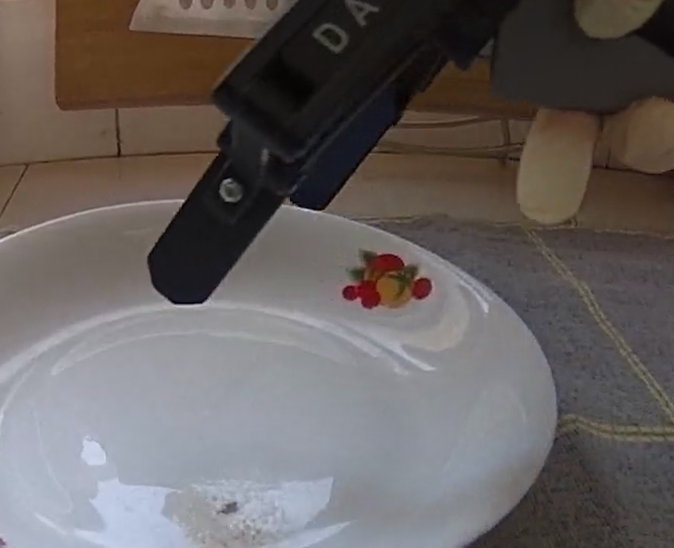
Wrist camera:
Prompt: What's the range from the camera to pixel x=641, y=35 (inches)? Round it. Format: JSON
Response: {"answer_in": 7}

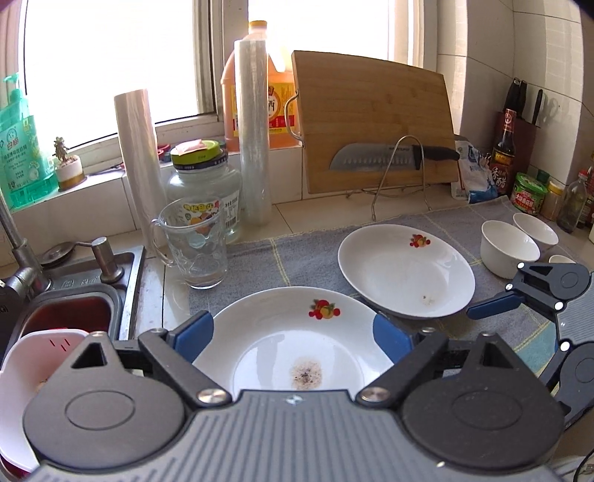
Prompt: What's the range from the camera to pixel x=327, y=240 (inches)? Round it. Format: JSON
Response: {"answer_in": 16}

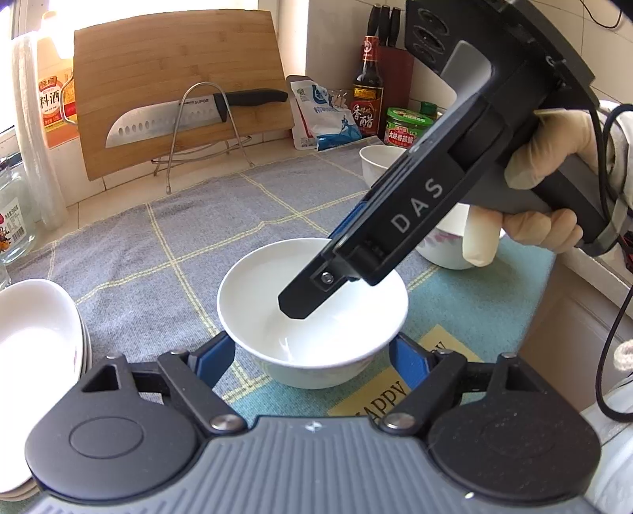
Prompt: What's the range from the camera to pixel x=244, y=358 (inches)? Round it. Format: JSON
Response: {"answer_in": 8}

